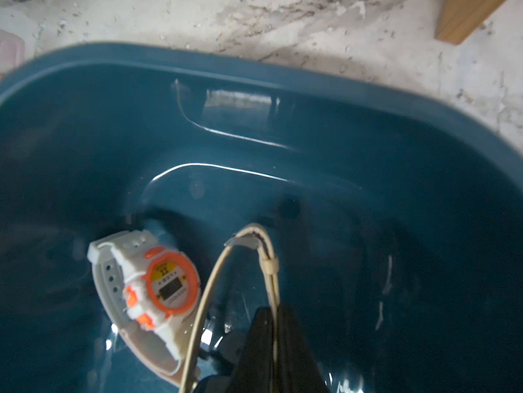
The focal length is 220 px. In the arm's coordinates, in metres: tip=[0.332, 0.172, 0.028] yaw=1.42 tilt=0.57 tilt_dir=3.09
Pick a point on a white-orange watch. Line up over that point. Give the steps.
White-orange watch: at (163, 282)
Spot straight below the gripper: (271, 306)
Error right in the image ~ -0.044 m
Error up in the image ~ 0.016 m
Image right, in the arm's axes = (cos(yaw), sin(yaw)) = (cos(1.42), sin(1.42)) = (0.150, 0.989)
Image up, in the arm's axes = (-sin(yaw), cos(yaw)) = (-0.989, 0.150)
Move = error right * image right + error up * image up = -0.044 * (0.150, 0.989) + 0.016 * (-0.989, 0.150) = (-0.022, -0.041) m
Goal = tip + move = (0.332, 0.172) + (-0.022, -0.041) = (0.310, 0.131) m
Distance to move = sqrt((-0.022)**2 + (-0.041)**2) = 0.047 m
Lined up before the move (within 0.02 m)? 0.047 >= 0.02, so no
